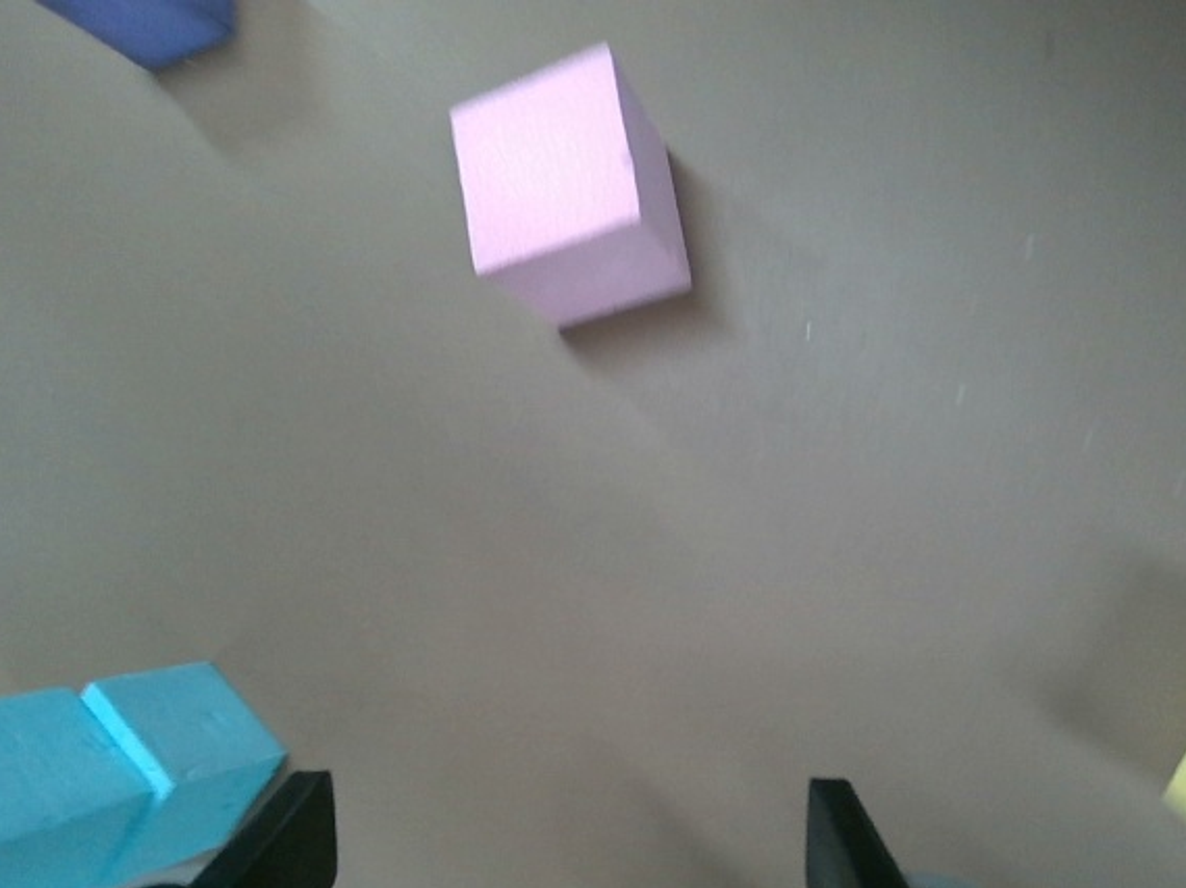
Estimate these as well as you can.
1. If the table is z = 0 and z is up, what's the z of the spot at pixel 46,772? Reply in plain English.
It's 9.0cm up.
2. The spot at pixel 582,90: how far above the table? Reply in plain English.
Its height is 6.1cm.
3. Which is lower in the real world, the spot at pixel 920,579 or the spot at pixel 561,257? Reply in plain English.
It's the spot at pixel 920,579.
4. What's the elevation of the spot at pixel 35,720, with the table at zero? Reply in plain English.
It's 8.2cm up.
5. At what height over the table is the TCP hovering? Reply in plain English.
I'd estimate 13.9cm.
